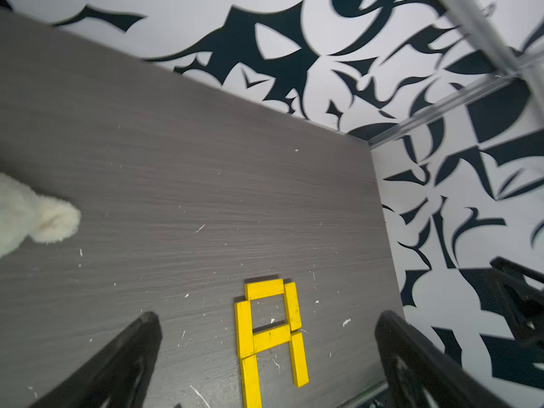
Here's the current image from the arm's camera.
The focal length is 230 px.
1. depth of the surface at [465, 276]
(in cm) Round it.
69 cm
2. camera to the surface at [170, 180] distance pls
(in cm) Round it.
46 cm
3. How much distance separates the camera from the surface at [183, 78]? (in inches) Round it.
21 in
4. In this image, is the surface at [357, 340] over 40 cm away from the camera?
Yes
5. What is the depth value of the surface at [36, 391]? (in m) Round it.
0.29 m
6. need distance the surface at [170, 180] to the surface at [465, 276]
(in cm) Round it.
84 cm
